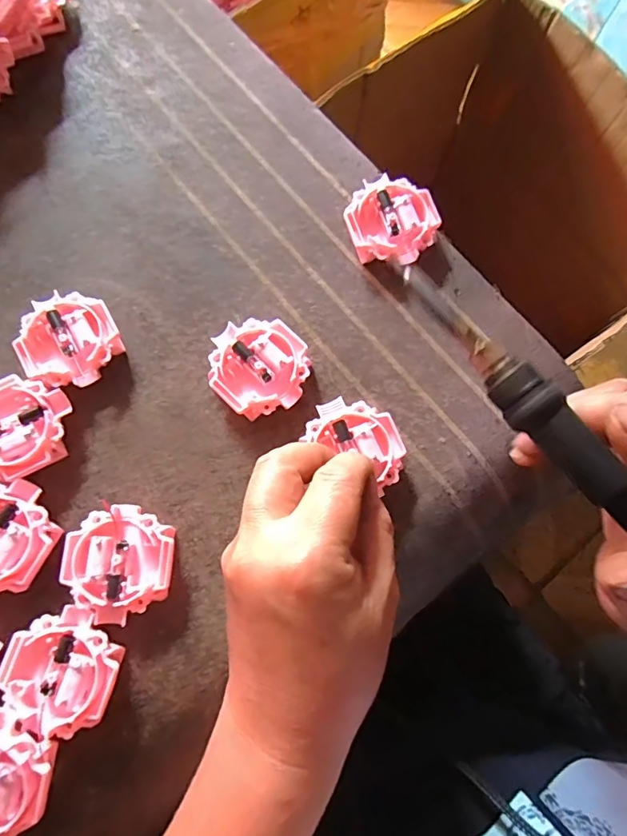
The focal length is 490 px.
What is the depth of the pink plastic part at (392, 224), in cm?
28.9
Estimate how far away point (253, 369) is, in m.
0.262
